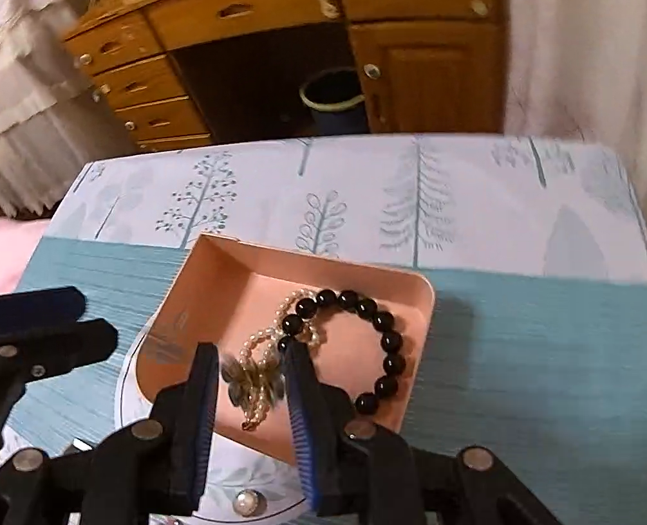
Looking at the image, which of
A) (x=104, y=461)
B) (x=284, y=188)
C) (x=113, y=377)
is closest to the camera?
(x=104, y=461)

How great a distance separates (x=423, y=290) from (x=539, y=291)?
0.099 m

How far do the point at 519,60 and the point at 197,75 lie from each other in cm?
87.0

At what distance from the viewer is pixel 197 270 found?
283mm

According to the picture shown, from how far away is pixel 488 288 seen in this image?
0.268 meters

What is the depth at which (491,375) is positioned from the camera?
0.236 metres

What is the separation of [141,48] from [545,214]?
3.435ft

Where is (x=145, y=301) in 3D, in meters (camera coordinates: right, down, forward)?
(-0.158, 0.036, 0.326)

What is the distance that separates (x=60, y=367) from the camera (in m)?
0.114

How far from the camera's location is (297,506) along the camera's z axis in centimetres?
21.5

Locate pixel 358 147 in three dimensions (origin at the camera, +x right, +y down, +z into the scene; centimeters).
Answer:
(3.6, -11.1, 37.0)

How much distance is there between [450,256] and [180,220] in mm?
253

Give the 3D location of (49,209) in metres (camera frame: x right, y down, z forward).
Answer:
(-1.261, -0.246, 1.495)

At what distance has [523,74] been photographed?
1.854 feet

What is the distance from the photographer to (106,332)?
13.6 cm

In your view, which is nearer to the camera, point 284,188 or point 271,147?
point 284,188

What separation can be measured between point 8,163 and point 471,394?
71.41 inches

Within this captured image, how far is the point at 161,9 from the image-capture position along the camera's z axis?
76.8 cm

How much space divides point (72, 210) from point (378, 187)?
14.94 inches

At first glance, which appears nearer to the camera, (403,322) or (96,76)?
(403,322)

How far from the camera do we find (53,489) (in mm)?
56

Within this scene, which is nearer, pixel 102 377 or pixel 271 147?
pixel 102 377

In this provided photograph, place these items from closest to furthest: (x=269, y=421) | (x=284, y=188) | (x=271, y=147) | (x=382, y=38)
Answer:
1. (x=269, y=421)
2. (x=284, y=188)
3. (x=271, y=147)
4. (x=382, y=38)
